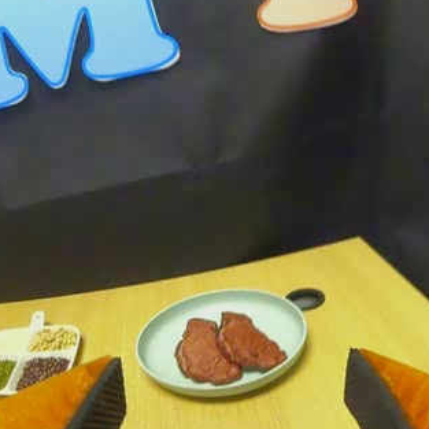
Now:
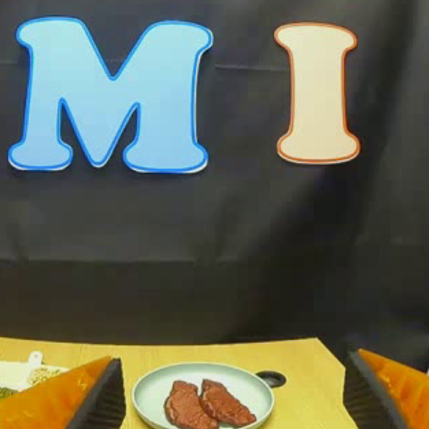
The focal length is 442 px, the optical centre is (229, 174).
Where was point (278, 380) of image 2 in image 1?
[315, 299]
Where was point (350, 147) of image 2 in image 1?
[344, 4]
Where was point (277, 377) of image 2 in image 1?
[313, 295]
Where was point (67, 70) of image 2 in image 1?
out of view
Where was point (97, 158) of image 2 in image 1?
[56, 78]
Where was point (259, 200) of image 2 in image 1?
[252, 84]
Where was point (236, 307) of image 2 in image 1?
[257, 218]
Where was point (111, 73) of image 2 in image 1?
out of view
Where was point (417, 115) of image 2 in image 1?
out of view
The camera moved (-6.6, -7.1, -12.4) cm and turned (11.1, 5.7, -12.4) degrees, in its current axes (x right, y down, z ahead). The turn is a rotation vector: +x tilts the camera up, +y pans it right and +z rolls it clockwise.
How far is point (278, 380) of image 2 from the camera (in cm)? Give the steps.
In image 1: (315, 299)
Lens distortion: too large to triangulate
Estimated depth ≈ 61.9 cm
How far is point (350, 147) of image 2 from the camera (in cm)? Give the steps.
In image 1: (344, 4)
Lens distortion: too large to triangulate
Estimated depth ≈ 80.6 cm
